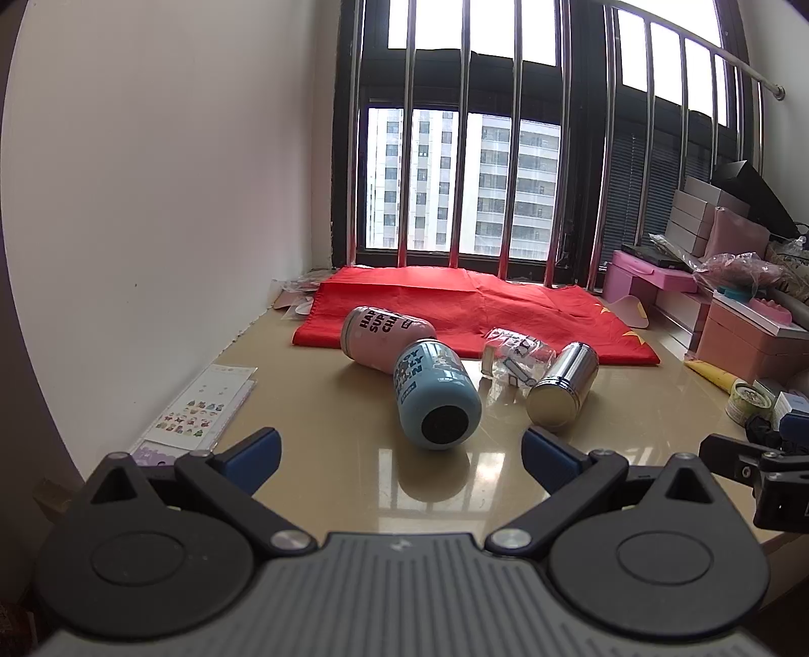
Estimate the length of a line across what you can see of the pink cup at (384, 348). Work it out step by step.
Actual span ≈ 7.7 cm
Edges: (379, 370), (393, 312)
Span in the image = √((393 - 379)² + (370 - 312)²) = 60 px
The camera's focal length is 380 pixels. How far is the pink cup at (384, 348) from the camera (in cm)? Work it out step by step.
Depth = focal length × actual span / span in the image = 380 × 7.7 / 60 = 48.8 cm
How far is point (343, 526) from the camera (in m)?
0.278
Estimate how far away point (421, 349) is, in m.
0.405
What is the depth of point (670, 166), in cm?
79.1
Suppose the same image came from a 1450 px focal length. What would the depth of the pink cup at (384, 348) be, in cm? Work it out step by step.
Depth = focal length × actual span / span in the image = 1450 × 7.7 / 60 = 186.1 cm
